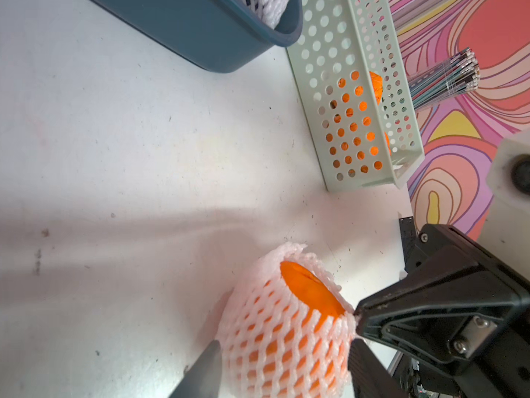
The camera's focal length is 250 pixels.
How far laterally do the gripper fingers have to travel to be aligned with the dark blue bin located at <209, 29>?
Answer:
Left by 0.044 m.
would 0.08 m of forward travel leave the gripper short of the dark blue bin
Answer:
Yes.
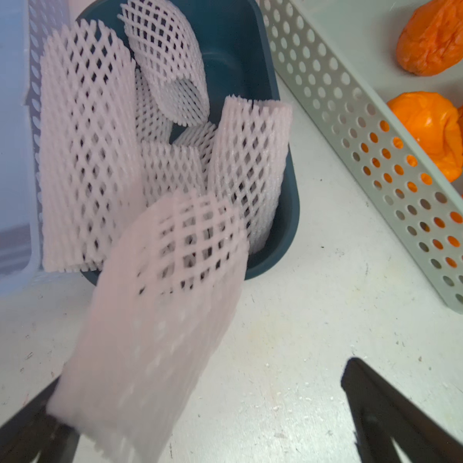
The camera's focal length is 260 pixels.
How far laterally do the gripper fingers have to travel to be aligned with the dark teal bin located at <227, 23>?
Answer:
Right by 0.009 m.
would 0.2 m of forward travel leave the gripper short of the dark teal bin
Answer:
Yes.
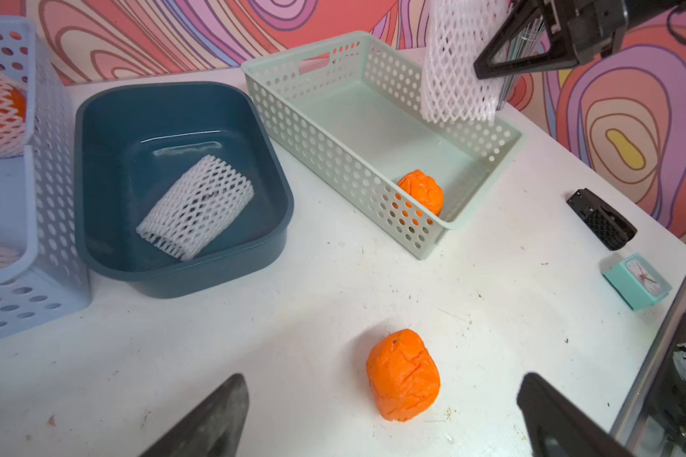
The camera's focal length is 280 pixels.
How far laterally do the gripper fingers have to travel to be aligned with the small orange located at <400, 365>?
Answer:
Right by 0.014 m.
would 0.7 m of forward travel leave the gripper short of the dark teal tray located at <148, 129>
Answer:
No.
